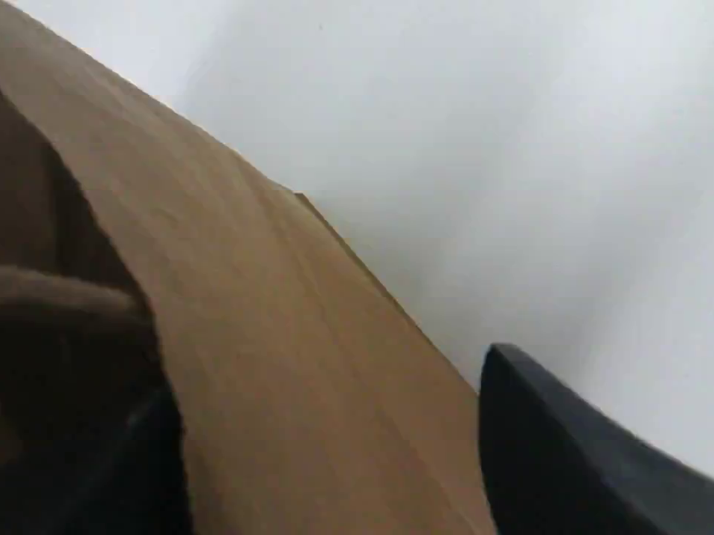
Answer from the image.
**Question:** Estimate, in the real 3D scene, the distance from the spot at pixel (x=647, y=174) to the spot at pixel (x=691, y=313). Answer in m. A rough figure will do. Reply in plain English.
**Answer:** Looks like 0.07 metres.

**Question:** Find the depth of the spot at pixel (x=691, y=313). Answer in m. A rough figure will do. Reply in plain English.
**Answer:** About 0.32 metres.

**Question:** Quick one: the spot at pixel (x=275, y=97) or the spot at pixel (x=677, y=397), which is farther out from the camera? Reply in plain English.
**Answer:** The spot at pixel (x=275, y=97), by depth.

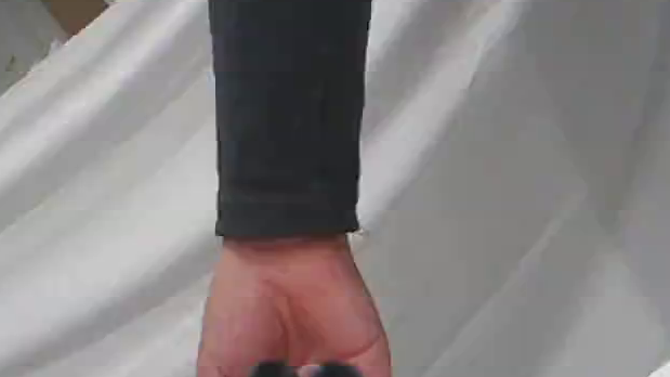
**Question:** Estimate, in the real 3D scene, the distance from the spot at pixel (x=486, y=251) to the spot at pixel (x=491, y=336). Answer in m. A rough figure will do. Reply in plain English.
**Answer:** Looks like 0.11 metres.

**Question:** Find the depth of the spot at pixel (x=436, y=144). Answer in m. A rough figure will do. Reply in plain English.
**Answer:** About 1.15 metres.

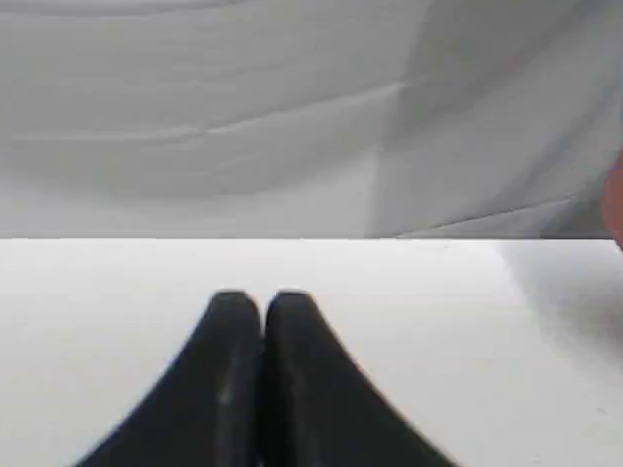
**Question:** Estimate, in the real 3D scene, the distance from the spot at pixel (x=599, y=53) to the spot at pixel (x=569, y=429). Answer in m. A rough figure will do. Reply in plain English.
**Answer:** Looks like 0.85 metres.

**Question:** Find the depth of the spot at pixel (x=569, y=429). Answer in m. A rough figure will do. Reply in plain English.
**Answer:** About 0.53 metres.

